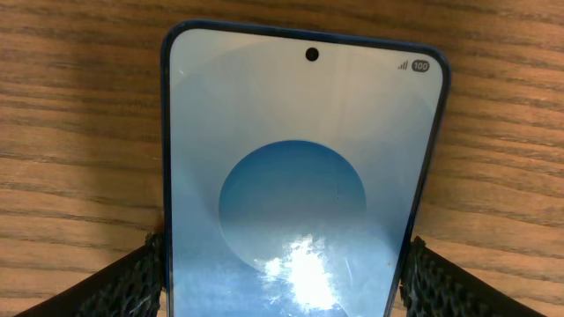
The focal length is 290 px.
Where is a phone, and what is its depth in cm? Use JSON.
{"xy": [302, 110], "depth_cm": 7.3}
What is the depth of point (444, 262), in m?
0.077
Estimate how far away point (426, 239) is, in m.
0.100
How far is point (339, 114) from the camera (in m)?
0.073
